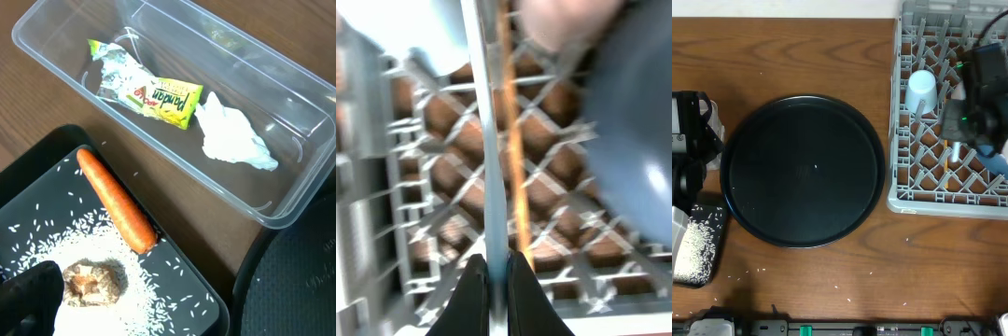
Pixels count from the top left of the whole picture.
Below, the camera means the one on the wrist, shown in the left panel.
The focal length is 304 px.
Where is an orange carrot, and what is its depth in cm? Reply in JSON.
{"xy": [118, 198], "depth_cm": 31.5}
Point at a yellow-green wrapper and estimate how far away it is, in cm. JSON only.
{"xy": [156, 96], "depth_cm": 34.5}
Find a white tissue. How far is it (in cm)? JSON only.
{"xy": [232, 140], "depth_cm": 31.3}
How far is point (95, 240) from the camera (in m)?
0.324
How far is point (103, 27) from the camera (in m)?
0.382
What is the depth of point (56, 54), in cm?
34.3
